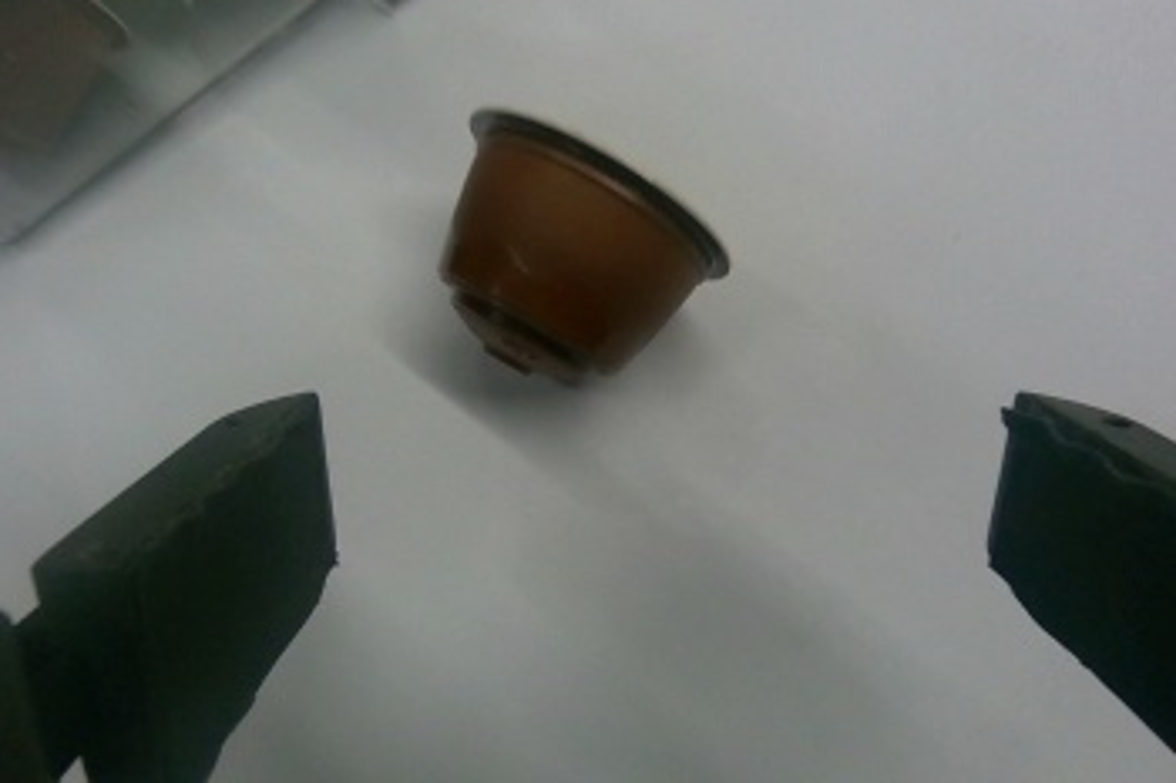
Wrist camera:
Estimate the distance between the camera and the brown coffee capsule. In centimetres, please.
~11.6 cm
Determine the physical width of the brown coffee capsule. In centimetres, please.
~4.1 cm
